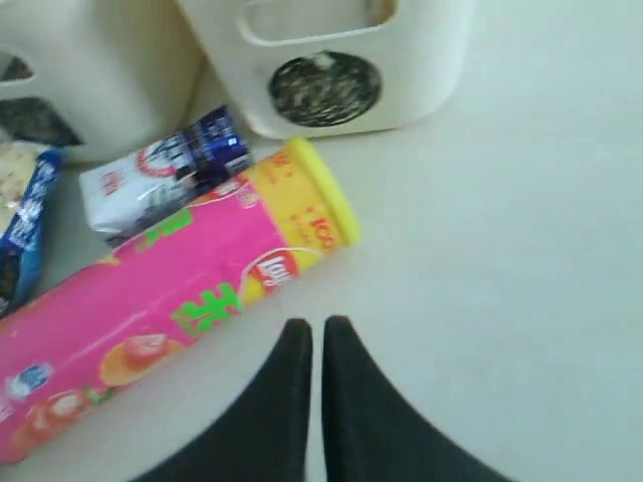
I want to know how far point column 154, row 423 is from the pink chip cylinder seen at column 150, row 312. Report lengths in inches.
2.8
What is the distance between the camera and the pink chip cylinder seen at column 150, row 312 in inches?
10.0
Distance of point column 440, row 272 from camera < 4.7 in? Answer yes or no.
No.
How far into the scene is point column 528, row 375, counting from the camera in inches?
9.9
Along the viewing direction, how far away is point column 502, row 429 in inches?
9.5
